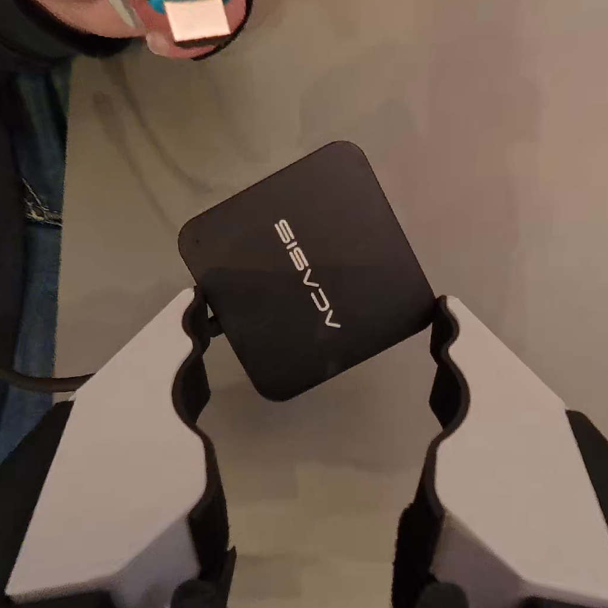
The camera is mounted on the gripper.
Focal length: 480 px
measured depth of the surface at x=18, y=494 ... 7 centimetres.
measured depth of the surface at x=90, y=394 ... 9 centimetres.
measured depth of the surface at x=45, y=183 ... 35 centimetres.
